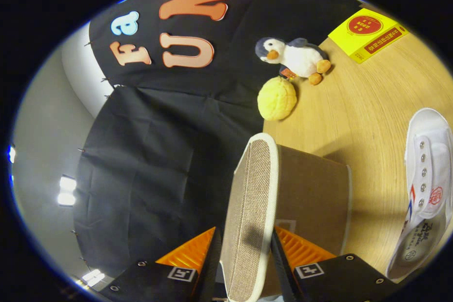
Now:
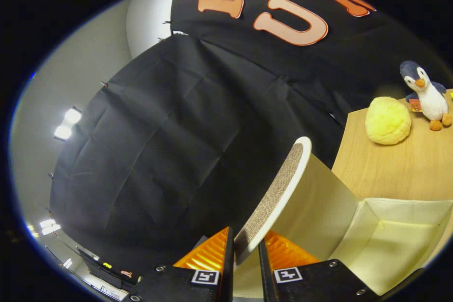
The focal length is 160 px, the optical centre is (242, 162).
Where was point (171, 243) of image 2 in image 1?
hidden
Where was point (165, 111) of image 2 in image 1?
[134, 156]
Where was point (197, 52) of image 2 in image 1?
[138, 101]
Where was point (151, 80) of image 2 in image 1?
[115, 136]
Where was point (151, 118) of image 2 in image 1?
[127, 164]
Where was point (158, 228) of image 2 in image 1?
[167, 246]
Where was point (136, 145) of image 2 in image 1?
[125, 187]
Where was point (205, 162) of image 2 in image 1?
[178, 183]
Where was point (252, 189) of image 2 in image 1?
[224, 192]
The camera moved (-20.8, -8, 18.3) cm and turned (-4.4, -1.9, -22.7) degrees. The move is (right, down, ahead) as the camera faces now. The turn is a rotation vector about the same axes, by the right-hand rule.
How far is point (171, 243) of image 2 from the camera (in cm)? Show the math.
Match in image 1: hidden, so can't triangulate
Estimated depth ≈ 76.5 cm
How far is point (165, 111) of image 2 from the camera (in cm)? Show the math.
Match in image 1: (134, 156)
Lens distortion: too large to triangulate
Estimated depth ≈ 75.8 cm
